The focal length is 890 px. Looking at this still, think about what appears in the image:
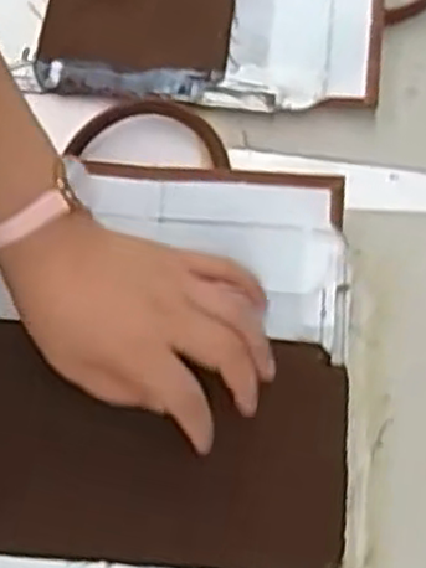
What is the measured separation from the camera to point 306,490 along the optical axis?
0.495 metres

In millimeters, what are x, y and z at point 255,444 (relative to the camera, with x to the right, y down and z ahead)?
(23, 85, 497)

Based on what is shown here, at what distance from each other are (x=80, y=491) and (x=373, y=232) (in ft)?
0.733

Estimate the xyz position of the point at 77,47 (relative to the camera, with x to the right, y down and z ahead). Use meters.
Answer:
(-0.092, -0.161, 0.591)

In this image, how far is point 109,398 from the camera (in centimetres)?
47.9

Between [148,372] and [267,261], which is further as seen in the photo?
[267,261]

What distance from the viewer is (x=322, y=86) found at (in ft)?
1.796

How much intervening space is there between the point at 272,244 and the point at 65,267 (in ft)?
0.440

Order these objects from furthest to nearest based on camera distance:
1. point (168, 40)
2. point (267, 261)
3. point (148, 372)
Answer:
point (168, 40) → point (267, 261) → point (148, 372)

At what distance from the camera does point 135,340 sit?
17.75 inches

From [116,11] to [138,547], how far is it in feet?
1.116

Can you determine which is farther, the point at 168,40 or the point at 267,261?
the point at 168,40

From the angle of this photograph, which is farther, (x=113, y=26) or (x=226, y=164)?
(x=113, y=26)

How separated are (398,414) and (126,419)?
15.3 cm

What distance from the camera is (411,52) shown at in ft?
1.865

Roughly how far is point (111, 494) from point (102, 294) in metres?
0.114

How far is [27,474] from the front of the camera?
1.617 feet

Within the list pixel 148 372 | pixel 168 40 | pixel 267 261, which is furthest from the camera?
pixel 168 40

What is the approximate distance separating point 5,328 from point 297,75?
0.233 m

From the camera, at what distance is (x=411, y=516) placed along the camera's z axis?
502 millimetres

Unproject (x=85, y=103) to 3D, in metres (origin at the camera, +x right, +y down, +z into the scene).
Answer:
(-0.081, -0.115, 0.556)

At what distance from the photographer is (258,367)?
0.482 m

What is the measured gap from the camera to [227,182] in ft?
1.731
